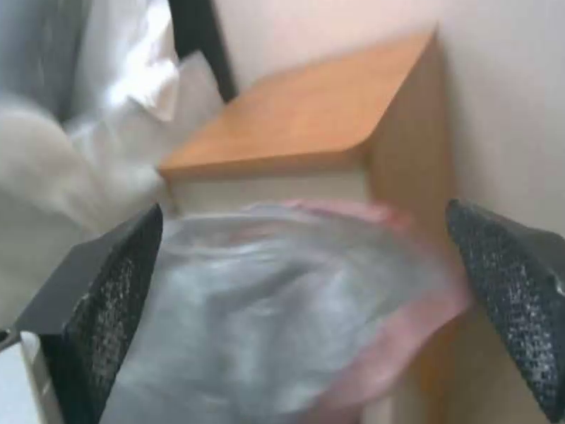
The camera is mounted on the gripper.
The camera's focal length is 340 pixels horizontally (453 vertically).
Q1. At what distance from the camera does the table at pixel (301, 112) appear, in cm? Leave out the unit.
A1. 51.7

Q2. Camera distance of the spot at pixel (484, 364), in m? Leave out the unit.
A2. 0.639

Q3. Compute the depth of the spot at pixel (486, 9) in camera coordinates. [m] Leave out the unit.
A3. 0.514

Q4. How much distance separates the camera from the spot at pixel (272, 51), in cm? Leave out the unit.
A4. 76.1

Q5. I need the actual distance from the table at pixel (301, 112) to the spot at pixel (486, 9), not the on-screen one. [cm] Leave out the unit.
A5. 30.2

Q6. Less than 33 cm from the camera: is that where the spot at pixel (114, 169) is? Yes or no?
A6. no

